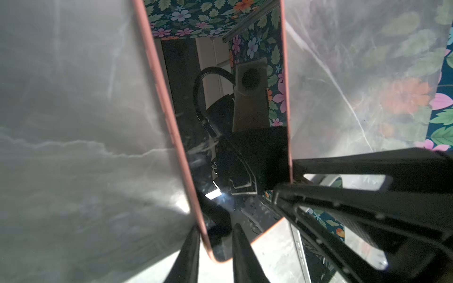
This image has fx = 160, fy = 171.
measured fingertip distance to the phone at column 222, row 185 (meters) = 0.03
